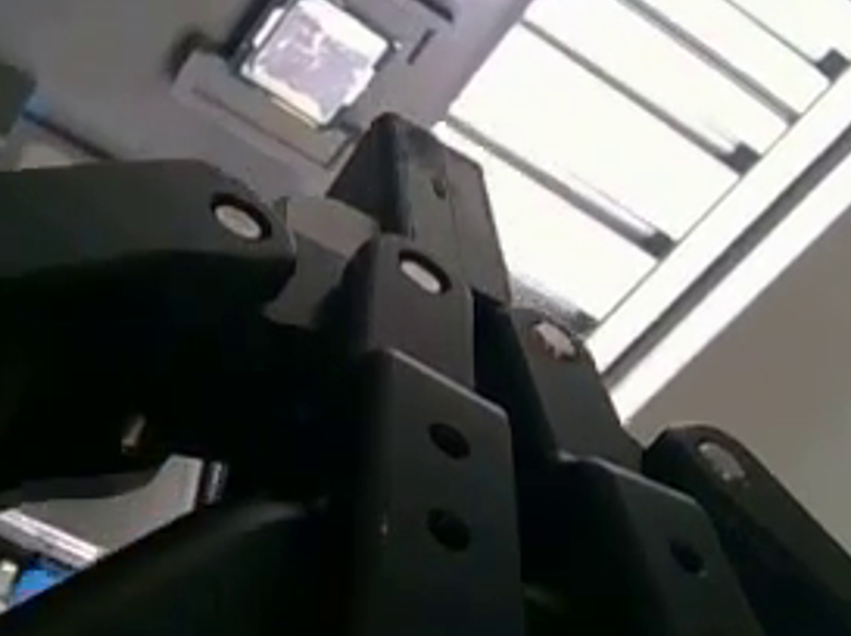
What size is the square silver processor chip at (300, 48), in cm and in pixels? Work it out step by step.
Physical size ≈ 3.5 cm
Endpoints: (261, 22), (362, 89)
Size in pixels = sqrt((362 - 261)^2 + (89 - 22)^2) = 121 px
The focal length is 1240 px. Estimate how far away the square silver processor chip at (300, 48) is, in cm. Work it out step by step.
Depth = focal length * physical size / size in pixels = 1240 * 3.5 / 121 = 35.9 cm
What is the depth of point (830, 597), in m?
0.099
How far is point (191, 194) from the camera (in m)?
0.110
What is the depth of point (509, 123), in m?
0.384
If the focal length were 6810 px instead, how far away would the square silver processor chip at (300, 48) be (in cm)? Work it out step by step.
Depth = focal length * physical size / size in pixels = 6810 * 3.5 / 121 = 197.0 cm
